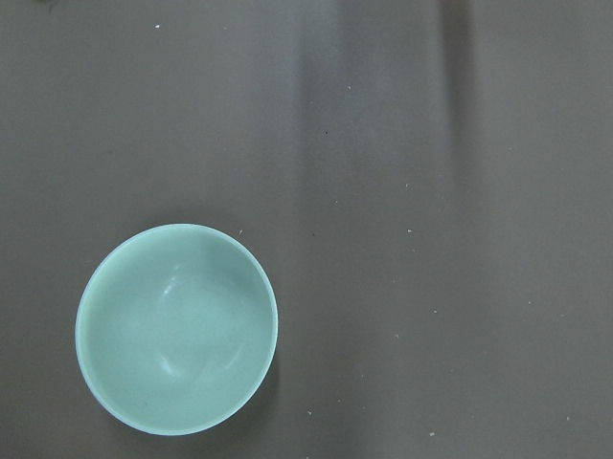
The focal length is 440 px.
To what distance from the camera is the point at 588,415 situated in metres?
0.31

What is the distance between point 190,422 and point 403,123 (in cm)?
27.3

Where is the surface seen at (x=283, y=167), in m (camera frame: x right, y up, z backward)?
(-0.019, 0.050, -0.364)

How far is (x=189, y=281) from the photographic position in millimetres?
342

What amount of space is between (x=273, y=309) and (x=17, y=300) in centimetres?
22.5

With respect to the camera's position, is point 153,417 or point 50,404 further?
point 50,404

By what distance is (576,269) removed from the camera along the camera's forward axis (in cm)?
33.3

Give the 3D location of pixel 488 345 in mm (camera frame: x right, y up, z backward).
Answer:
(133, -87, -327)

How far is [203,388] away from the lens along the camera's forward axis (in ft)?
1.05

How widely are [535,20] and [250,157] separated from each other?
0.27m

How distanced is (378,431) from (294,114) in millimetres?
257

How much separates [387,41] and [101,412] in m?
0.38

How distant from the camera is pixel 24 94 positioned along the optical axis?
39.3 centimetres

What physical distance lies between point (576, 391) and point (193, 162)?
1.117 ft

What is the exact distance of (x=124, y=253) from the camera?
0.31m

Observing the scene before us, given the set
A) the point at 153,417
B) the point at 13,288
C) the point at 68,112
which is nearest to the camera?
the point at 153,417

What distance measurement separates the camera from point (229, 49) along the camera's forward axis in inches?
15.26

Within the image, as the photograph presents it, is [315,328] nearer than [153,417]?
No

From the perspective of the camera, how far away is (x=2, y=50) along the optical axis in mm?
403

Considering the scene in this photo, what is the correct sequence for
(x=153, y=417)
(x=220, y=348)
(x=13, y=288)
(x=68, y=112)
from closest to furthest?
(x=153, y=417) < (x=220, y=348) < (x=13, y=288) < (x=68, y=112)

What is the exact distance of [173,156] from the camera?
37.3cm

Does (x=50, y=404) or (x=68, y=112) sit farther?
(x=68, y=112)

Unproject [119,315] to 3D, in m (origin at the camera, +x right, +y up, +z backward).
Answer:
(-0.137, -0.063, -0.322)
